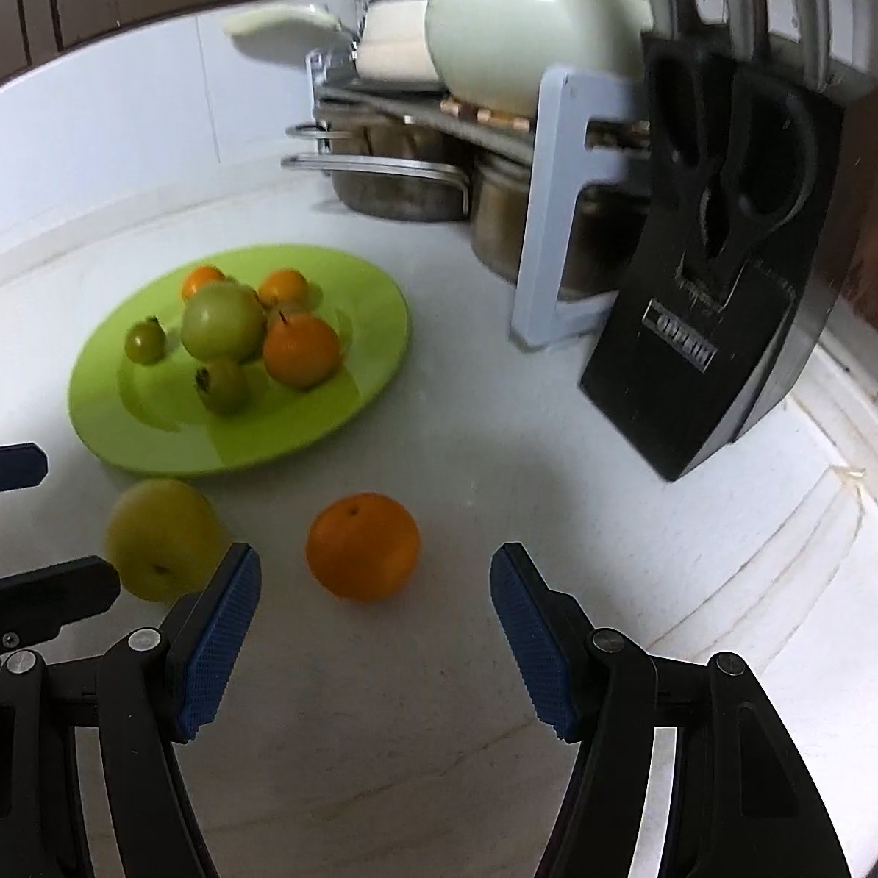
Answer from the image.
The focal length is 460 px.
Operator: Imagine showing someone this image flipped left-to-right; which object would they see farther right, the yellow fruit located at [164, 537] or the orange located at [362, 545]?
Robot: the yellow fruit
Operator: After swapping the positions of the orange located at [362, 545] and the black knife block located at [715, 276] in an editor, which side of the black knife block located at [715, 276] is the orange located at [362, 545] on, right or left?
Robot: right
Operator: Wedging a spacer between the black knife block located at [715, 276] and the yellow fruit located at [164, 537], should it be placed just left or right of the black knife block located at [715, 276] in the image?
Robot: left
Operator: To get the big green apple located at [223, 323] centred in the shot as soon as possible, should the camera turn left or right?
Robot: left
